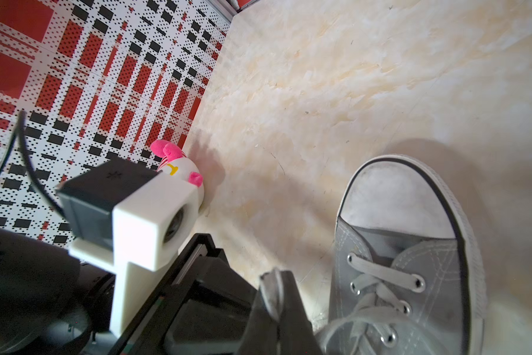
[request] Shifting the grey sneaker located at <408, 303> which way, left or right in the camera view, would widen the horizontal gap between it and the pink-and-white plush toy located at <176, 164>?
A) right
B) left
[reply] A) right
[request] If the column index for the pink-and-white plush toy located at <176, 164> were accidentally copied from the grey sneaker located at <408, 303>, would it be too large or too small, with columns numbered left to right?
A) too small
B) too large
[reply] B) too large
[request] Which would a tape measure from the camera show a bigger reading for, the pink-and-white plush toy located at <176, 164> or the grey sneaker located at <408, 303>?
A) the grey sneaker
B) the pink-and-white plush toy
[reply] B) the pink-and-white plush toy
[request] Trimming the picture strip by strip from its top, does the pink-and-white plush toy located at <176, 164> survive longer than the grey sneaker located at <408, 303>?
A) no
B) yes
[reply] A) no
